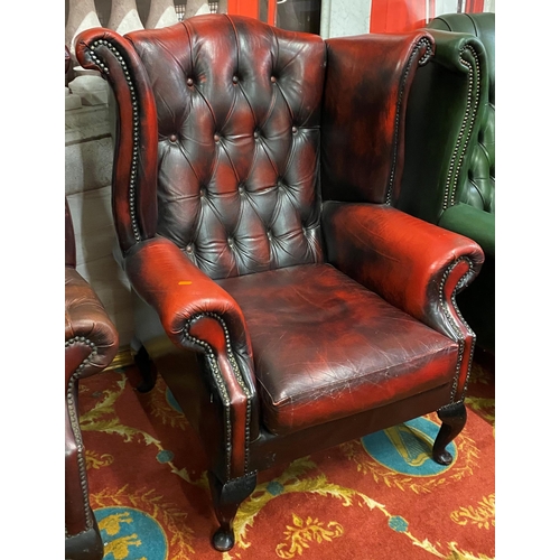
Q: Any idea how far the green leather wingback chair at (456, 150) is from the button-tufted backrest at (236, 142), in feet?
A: 1.8
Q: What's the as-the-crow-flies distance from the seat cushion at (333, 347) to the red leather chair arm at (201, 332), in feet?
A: 1.0
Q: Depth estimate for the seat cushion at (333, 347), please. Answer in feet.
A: 6.1
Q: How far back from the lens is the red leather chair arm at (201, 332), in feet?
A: 5.7
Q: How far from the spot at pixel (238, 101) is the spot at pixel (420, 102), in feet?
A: 1.6
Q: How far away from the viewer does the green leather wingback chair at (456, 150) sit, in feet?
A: 7.3
